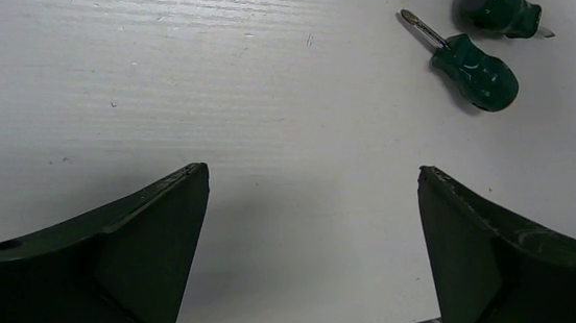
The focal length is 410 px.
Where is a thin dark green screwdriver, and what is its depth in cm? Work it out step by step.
Pixel: (487, 84)
Opposite edges: (444, 72), (469, 38)
Span in pixels = √((469 - 444)² + (72 - 38)²) = 42 px
True span ≈ 2.6 cm
Distance from the camera = focal length × true span / span in pixels = 410 × 2.6 / 42 = 25.4 cm
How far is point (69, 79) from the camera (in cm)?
19.7
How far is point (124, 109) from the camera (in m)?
0.21
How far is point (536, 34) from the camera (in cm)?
31.5
